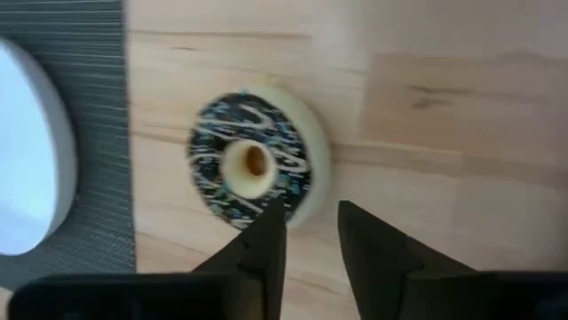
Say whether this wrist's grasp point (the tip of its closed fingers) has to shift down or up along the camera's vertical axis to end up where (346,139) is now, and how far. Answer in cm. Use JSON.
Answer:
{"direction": "up", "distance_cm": 3.1}

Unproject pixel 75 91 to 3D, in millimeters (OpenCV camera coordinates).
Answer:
(-161, -55, 220)

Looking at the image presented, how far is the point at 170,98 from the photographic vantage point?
0.626 feet

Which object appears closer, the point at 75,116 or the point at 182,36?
the point at 182,36

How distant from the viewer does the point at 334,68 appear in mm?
151

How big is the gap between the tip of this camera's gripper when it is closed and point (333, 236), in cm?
6.8

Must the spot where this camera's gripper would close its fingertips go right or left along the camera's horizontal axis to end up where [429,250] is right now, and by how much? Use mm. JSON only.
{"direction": "right", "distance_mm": 23}

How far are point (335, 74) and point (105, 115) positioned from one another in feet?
0.569

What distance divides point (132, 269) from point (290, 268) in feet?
0.468

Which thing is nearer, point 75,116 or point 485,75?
point 485,75

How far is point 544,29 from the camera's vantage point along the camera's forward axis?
11.9 centimetres

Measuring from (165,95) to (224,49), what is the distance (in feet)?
0.177

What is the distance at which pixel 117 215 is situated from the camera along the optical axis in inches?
9.11

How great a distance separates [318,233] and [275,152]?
0.062 metres

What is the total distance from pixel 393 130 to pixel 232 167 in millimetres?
87

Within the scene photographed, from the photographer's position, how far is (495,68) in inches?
5.01

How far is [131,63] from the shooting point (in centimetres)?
19.6

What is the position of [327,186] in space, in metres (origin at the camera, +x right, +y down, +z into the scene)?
(0.023, 0.013, 0.158)

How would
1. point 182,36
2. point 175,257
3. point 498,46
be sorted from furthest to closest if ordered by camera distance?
point 175,257, point 182,36, point 498,46

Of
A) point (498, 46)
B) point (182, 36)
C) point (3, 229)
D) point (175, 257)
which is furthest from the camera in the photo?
point (3, 229)

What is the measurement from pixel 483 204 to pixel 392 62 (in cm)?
8.3

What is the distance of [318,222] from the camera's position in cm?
17.2

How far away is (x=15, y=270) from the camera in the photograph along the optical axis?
0.995ft

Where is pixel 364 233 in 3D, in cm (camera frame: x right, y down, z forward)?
(2.2, 1.9, 7.8)

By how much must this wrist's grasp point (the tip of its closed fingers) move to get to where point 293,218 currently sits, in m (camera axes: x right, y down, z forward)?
(-0.006, 0.011, 0.041)

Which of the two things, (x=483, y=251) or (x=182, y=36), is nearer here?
(x=483, y=251)

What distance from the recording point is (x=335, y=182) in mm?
163
